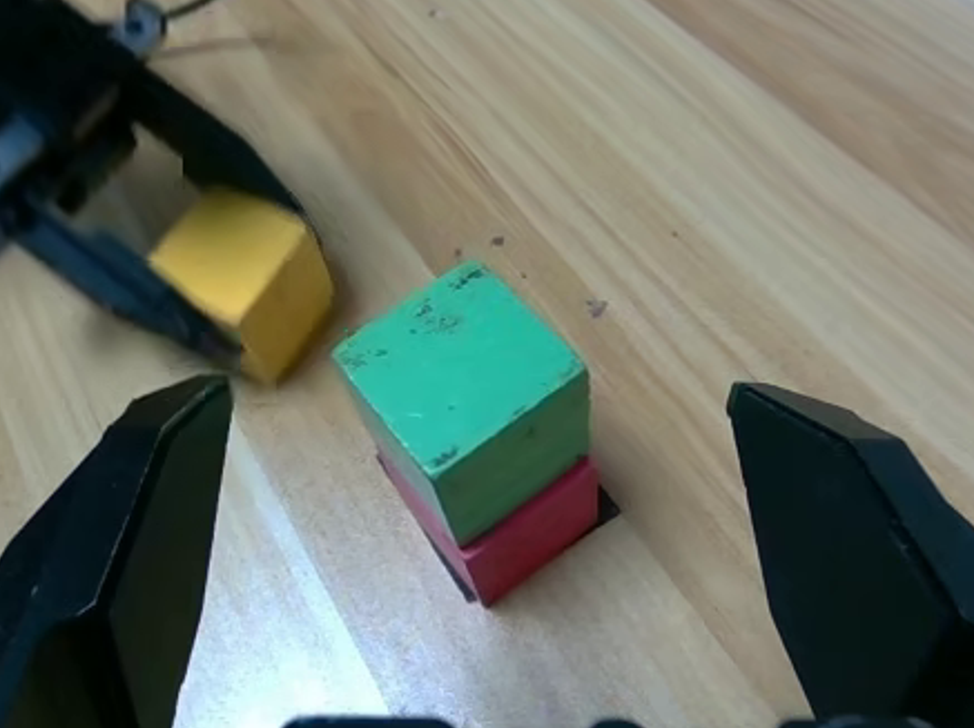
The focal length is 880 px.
Prompt: If the green block @ (471,395) and the yellow block @ (237,254) swapped places, would the green block @ (471,395) end up farther right in the picture?
Response: no

Prompt: Suppose the red block @ (504,555) stays put and the yellow block @ (237,254) is blown away from it. Would the yellow block @ (237,254) drift to the right in the photo?
Response: no

Prompt: Suppose you tipped the photo onto its side so its top edge faced right. Which of the green block @ (471,395) or the red block @ (504,555) would sit nearer the left edge?
Response: the red block

Prompt: A gripper starting at the camera moves straight at a fixed speed. Which of the green block @ (471,395) or the yellow block @ (237,254) takes less time to reach?
Response: the green block

